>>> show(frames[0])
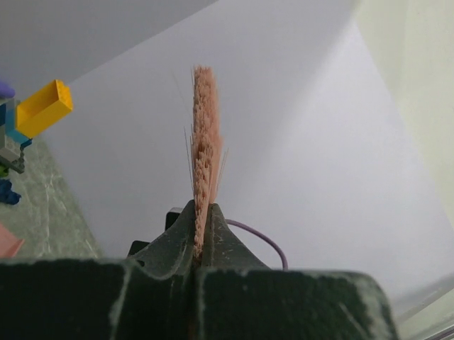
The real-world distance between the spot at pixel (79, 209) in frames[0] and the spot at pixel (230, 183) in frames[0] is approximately 39.4 cm.
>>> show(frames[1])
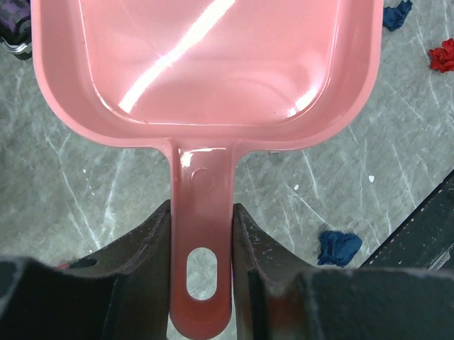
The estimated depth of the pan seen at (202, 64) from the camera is 14.7 cm.
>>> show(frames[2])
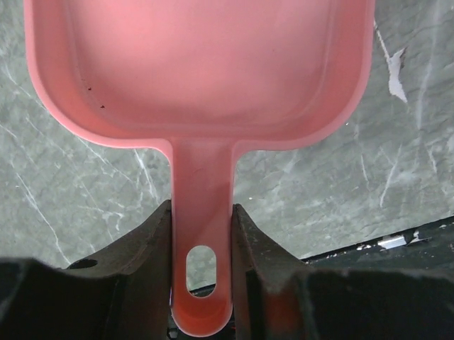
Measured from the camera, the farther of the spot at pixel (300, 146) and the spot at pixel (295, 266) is the spot at pixel (300, 146).
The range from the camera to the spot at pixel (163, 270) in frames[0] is 7.0 cm.
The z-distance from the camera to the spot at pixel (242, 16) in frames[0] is 81.3 cm.
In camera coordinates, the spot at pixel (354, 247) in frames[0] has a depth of 80.4 cm.
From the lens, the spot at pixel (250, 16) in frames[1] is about 14.4 cm away.
